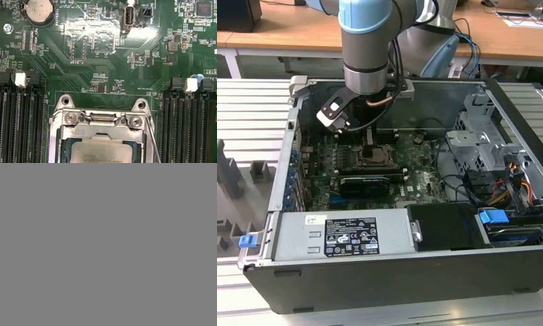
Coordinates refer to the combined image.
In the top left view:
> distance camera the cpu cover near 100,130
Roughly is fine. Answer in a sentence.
Looking through the camera, the cpu cover near 100,130 is about 6 in away.
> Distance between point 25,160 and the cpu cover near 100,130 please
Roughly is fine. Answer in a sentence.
Measured in 3D, the distance from point 25,160 to the cpu cover near 100,130 is 2 in.
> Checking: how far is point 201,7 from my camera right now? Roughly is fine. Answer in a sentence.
Relative to the camera, point 201,7 sits at a depth of 7 in.
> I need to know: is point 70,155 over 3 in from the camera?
yep
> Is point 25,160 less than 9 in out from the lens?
yep
